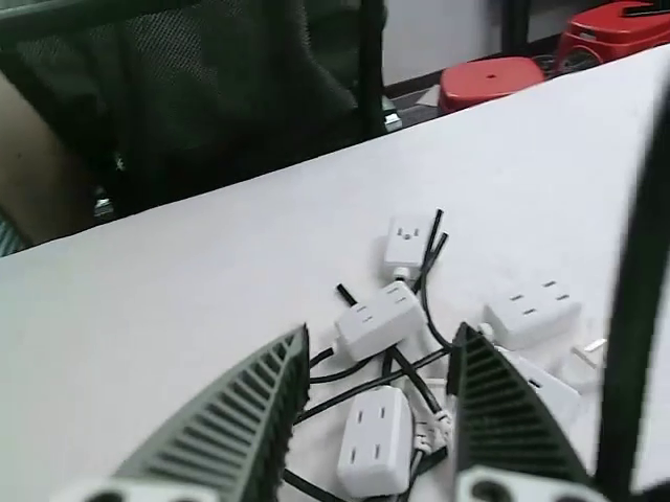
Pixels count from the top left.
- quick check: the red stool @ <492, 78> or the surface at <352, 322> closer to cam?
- the surface at <352, 322>
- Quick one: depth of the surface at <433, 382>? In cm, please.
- 24.7 centimeters
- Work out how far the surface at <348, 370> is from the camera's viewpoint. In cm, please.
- 26.2 centimeters
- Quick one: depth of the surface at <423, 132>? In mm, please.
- 430 millimeters
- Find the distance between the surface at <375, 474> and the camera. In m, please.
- 0.205 meters
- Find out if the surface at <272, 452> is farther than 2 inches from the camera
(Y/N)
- Y
